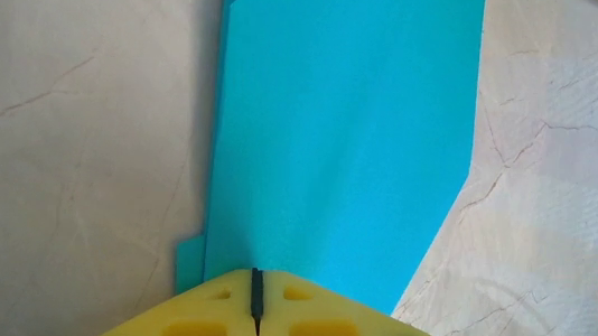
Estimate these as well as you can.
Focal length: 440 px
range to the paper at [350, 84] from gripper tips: 0.05 m
